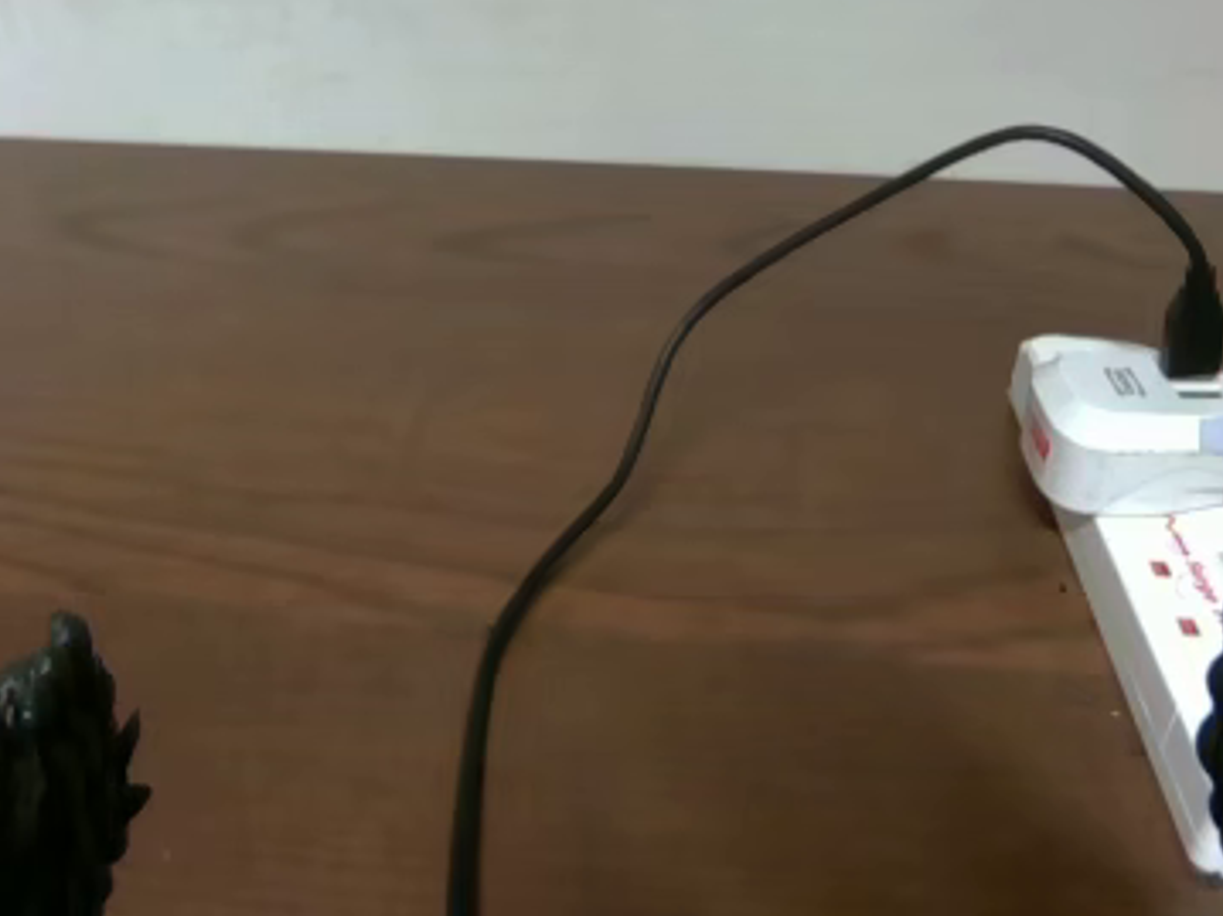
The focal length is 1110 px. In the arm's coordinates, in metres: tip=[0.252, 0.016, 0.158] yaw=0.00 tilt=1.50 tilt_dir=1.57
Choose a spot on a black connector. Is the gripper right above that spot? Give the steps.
Black connector: pixel (1190, 352)
Where the gripper would land: below the picture
Error right in the picture ≈ 0.165 m
Error up in the picture ≈ 0.223 m
Picture right, in the arm's axes = (cos(yaw), sin(yaw)) = (cos(0.00), sin(0.00)) = (1.000, 0.000)
Picture up, in the arm's axes = (-sin(yaw), cos(yaw)) = (0.000, 1.000)
Move = error right × picture right + error up × picture up = 0.165 × (1.000, 0.000) + 0.223 × (0.000, 1.000) = (0.165, 0.223) m
New position = tip + move = (0.252, 0.016) + (0.165, 0.223) = (0.417, 0.239) m
Distance to move = √(0.165² + 0.223²) = 0.277 m
Lined up (within 0.02 m)? 0.277 ≥ 0.02, so no
